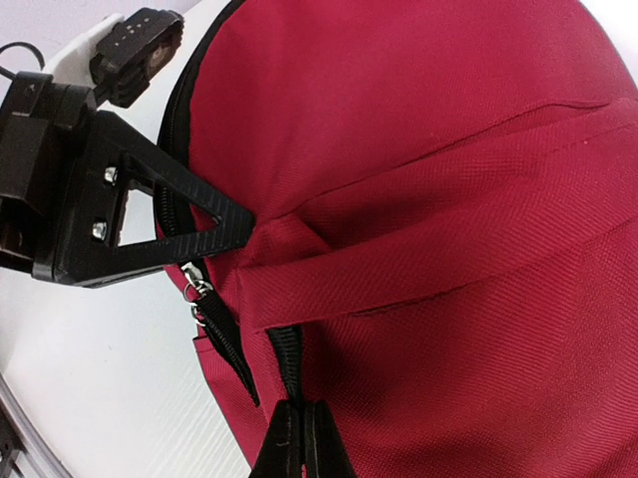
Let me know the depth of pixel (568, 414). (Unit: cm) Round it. 10 cm
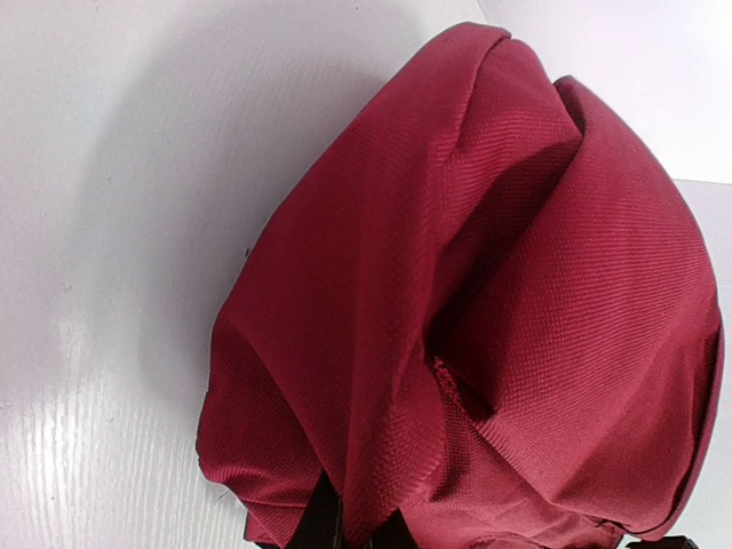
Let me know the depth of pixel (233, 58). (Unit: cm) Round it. 15 cm
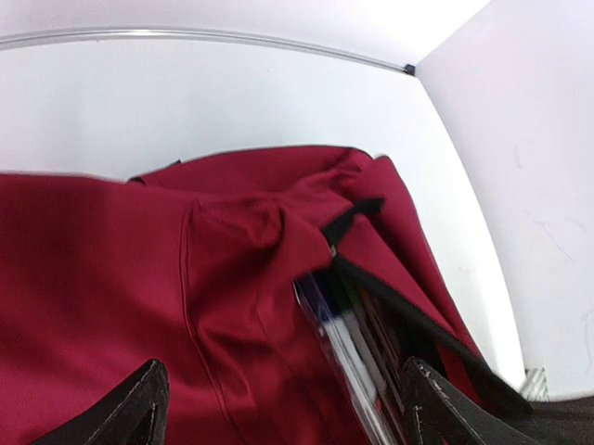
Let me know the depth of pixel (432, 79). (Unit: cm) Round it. 63 cm
